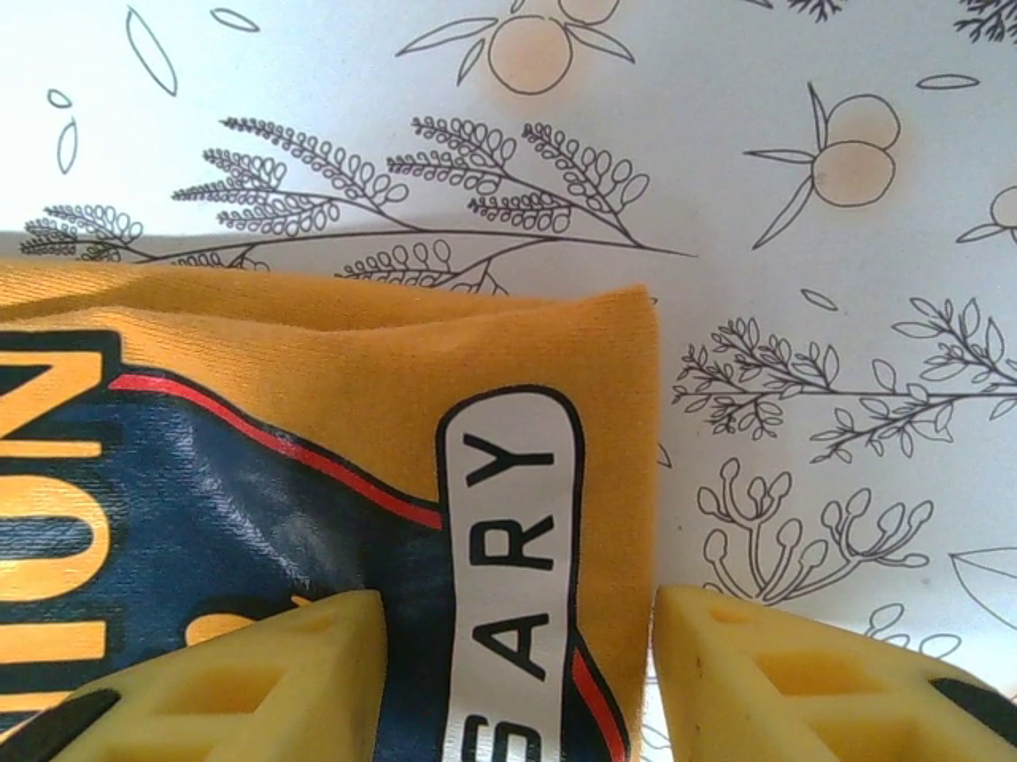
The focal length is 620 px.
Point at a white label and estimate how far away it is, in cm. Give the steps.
Pixel: (510, 459)
Edges: (453, 576), (572, 576)
Apparent span = 572 - 453 = 119 px
Real span ≈ 1.6 cm
Distance = focal length × real span / apparent span = 620 × 1.6 / 119 = 8.3 cm
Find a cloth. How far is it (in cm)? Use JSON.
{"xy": [234, 445], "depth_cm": 8.3}
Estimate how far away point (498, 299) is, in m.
0.091
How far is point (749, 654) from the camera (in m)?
0.069
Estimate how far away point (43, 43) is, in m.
0.091
